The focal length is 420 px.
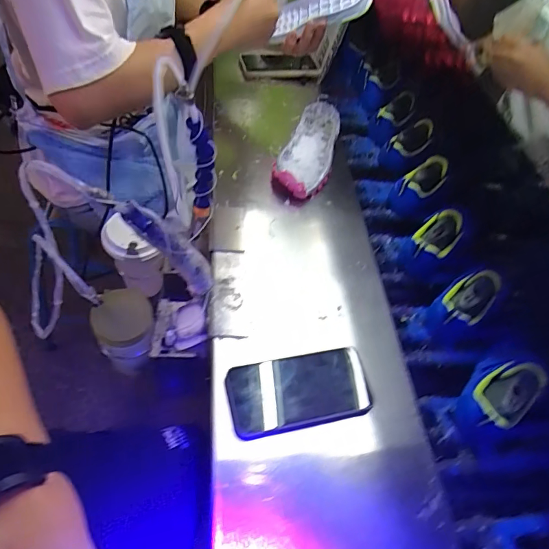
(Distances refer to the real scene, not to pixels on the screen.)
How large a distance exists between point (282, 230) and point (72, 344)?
87.7cm

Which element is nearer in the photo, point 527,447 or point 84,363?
point 527,447

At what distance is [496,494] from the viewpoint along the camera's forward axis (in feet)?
1.628

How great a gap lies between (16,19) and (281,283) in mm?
520

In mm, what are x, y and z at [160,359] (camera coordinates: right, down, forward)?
(-149, 111, 551)

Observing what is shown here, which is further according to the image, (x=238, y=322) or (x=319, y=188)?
(x=319, y=188)

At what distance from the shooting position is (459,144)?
867mm

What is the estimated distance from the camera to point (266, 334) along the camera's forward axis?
523 mm

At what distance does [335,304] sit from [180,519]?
337 millimetres

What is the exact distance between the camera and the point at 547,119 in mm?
887

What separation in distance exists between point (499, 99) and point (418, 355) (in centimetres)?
74.0

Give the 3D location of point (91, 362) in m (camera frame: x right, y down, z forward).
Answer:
(-0.527, 0.254, 1.218)

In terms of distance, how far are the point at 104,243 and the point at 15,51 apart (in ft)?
1.151

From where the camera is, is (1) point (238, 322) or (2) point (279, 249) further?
(2) point (279, 249)

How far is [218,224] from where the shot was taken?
0.625 meters

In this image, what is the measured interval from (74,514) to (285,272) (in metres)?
0.409

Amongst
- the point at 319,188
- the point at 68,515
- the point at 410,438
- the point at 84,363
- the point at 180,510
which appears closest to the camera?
the point at 68,515

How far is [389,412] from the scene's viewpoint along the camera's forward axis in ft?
1.628

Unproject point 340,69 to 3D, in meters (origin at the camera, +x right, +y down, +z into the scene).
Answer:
(0.156, -0.489, 1.009)

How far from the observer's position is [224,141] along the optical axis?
79.6 cm

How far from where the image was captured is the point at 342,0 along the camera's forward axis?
66.5 centimetres

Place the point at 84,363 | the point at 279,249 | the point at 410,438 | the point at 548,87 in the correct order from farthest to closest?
the point at 84,363, the point at 548,87, the point at 279,249, the point at 410,438

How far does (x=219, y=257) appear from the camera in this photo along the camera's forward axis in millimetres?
593
